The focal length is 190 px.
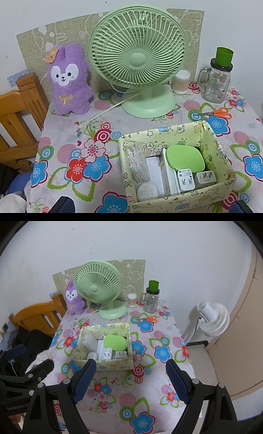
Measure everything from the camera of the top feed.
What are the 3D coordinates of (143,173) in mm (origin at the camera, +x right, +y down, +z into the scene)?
(24, 135, 355)

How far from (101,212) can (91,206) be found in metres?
0.03

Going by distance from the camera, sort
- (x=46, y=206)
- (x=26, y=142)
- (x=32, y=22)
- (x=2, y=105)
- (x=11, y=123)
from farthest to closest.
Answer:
1. (x=26, y=142)
2. (x=11, y=123)
3. (x=2, y=105)
4. (x=32, y=22)
5. (x=46, y=206)

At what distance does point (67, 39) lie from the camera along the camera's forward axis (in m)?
0.54

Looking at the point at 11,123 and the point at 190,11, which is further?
the point at 11,123

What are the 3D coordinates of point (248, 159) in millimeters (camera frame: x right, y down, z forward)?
(310, 129, 405)

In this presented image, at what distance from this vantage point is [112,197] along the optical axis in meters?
0.37

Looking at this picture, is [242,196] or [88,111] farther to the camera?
[88,111]

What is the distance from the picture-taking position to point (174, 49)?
1.238 ft

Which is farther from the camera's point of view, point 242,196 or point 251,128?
point 251,128

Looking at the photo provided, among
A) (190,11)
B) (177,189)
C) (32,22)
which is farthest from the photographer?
(190,11)

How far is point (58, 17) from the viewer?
0.49 meters

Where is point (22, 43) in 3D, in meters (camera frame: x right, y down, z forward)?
(-0.358, -0.226, 0.513)

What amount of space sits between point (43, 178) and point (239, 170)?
0.51 metres

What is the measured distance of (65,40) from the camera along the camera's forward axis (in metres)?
0.54

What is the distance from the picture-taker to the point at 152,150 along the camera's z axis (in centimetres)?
40.3

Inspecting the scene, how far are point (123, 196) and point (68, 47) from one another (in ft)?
1.49

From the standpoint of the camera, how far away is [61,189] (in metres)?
0.39

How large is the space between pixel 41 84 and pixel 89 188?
42.5 cm

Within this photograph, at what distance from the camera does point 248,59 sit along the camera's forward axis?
65.0cm

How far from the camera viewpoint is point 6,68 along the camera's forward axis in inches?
21.63

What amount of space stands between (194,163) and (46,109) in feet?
1.75

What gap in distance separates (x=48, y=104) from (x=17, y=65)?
0.19m
